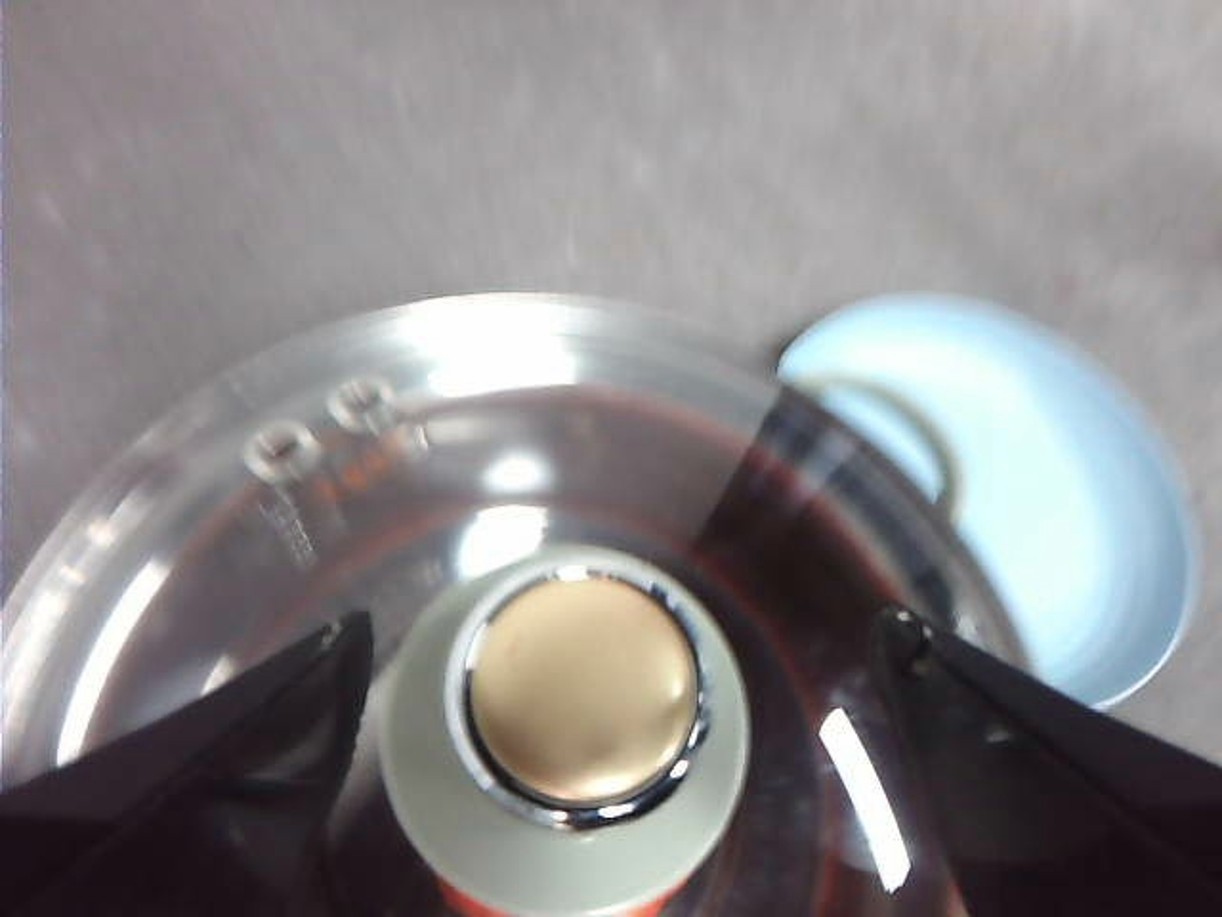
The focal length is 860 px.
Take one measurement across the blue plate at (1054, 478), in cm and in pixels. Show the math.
Actual size ≈ 20.0 cm
Edges: (879, 298), (1175, 643)
Size in the image = √((1175 - 879)² + (643 - 298)²) = 455 px
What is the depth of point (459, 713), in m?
0.145
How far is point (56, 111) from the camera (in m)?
0.437
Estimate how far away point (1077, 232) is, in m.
0.506
